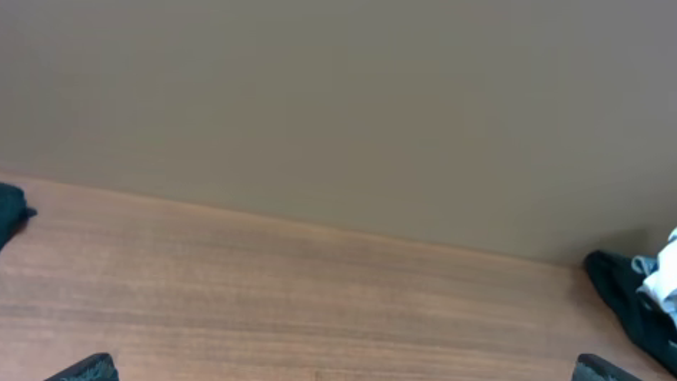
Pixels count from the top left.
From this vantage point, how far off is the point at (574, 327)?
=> It's 56.7 centimeters away.
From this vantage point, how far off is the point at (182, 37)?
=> It's 52.2 centimeters away.
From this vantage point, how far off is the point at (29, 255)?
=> It's 45.4 centimeters away.
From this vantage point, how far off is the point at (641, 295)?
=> It's 61.2 centimeters away.
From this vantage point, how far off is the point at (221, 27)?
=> It's 52.1 centimeters away.
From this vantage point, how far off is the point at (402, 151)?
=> It's 61.3 centimeters away.
